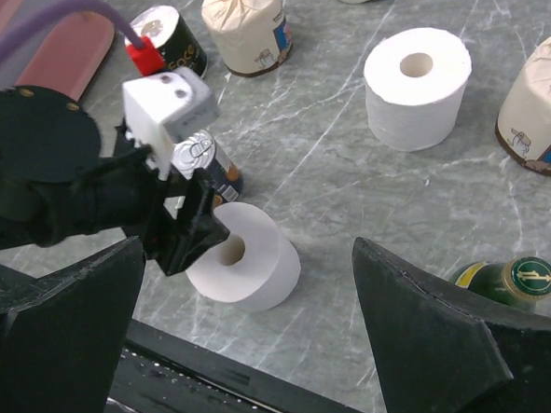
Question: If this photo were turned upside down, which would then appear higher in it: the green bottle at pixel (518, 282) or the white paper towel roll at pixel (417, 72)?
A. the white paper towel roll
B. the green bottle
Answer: B. the green bottle

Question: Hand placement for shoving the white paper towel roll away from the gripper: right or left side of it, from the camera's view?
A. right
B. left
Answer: B. left

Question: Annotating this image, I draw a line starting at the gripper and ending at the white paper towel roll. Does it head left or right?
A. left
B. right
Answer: B. right

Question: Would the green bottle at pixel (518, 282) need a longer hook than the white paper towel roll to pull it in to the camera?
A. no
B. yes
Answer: A. no

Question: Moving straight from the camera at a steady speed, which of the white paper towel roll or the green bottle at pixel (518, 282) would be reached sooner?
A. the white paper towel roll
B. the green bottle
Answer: B. the green bottle

